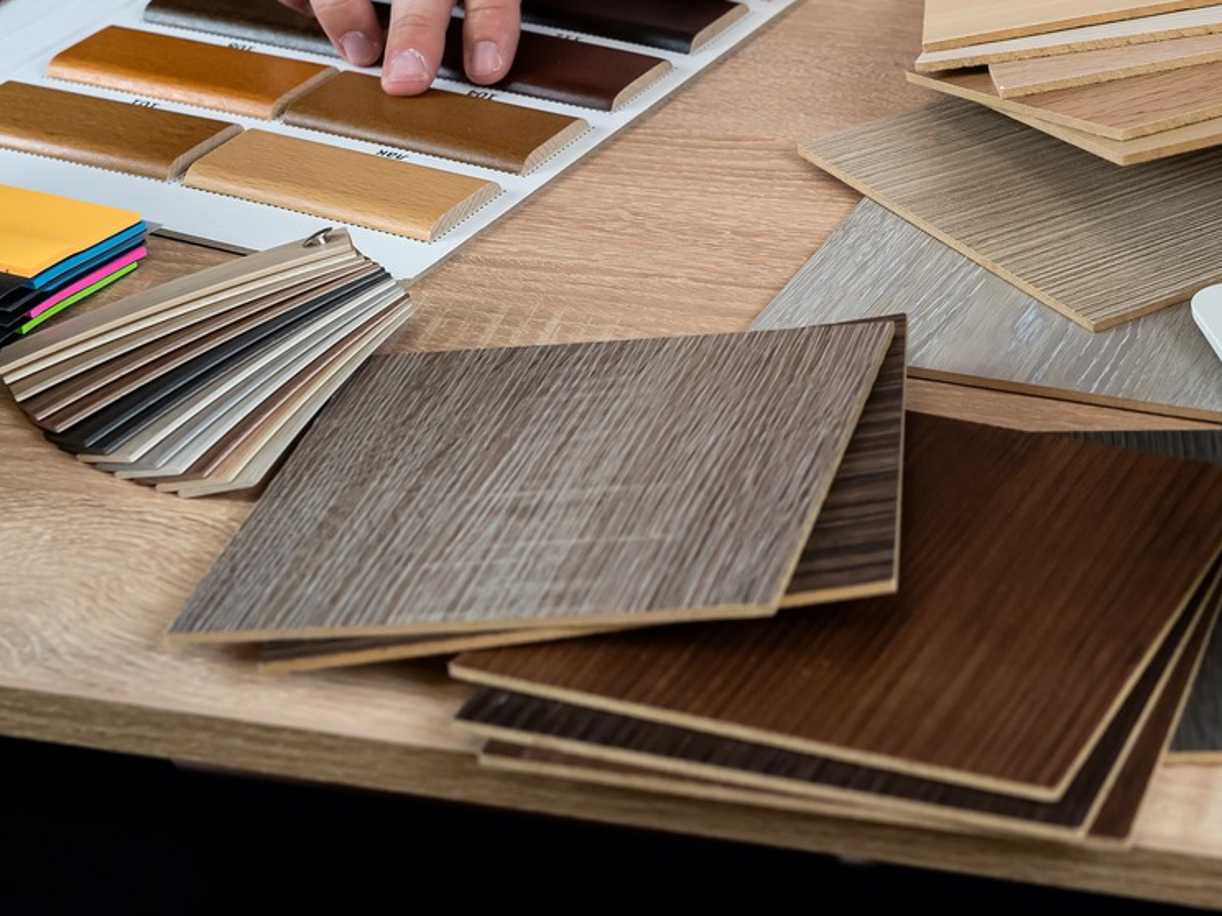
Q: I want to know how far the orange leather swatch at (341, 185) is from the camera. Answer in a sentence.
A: It's about 76.2 cm away.
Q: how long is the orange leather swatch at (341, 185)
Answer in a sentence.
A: It's about 8.2 cm long.
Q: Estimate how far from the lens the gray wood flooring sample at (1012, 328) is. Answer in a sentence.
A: Its depth is about 69.8 cm.
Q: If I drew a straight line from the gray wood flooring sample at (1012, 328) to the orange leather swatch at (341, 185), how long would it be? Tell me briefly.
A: 19.4 cm or so.
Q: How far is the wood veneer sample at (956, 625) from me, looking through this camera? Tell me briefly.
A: 57.8 cm or so.
